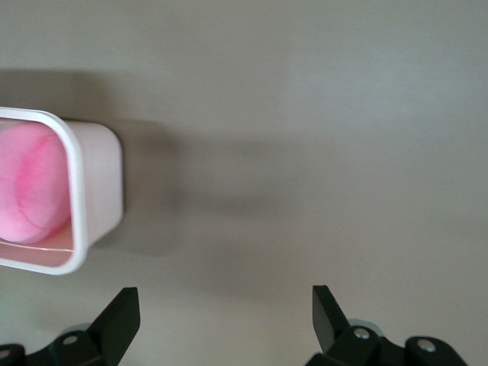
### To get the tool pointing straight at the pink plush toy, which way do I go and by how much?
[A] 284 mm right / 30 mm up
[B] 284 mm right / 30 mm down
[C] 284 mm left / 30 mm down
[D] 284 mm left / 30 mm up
D

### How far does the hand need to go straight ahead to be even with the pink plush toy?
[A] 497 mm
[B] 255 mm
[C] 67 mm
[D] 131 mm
B

